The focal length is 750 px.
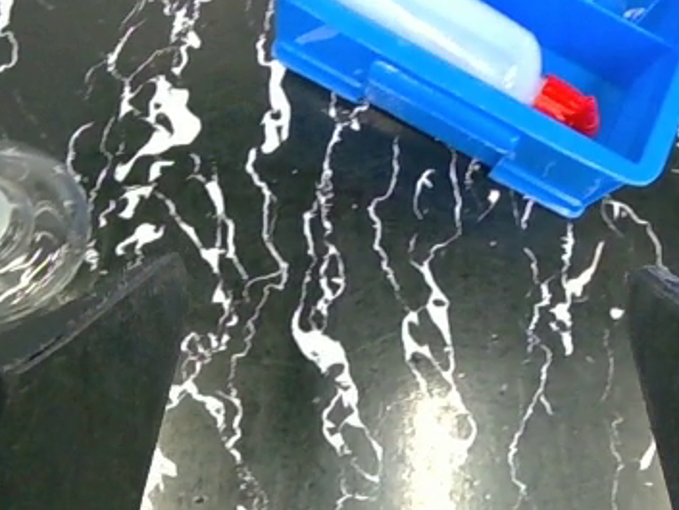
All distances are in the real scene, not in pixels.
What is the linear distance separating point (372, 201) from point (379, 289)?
0.153 feet

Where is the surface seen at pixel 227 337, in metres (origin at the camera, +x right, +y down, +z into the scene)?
(-0.053, 0.039, 0.376)

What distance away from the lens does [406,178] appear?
398 millimetres

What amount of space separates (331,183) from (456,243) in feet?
0.239

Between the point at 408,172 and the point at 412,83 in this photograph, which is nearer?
the point at 412,83

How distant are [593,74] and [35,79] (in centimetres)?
30.1

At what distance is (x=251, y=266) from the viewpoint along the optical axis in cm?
38.3

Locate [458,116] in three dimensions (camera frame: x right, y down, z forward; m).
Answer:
(0.055, -0.064, 0.337)

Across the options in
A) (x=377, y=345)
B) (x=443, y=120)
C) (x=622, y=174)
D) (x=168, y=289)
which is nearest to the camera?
(x=168, y=289)

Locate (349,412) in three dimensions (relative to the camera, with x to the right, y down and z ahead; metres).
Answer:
(0.006, 0.075, 0.374)

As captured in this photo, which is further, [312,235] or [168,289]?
[312,235]

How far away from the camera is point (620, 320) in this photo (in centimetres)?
39.3

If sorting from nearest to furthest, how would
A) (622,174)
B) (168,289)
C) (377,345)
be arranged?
1. (168,289)
2. (622,174)
3. (377,345)

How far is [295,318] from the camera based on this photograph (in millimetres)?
380

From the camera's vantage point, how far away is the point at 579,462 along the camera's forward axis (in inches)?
14.86

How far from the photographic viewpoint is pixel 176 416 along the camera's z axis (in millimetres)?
367

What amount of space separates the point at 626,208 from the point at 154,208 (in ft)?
0.828

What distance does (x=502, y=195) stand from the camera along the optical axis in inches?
15.77

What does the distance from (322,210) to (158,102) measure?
0.333 feet

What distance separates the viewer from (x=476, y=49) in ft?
1.145

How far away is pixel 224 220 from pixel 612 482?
236 millimetres

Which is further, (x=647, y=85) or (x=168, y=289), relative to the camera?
(x=647, y=85)

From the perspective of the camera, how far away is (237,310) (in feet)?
1.241
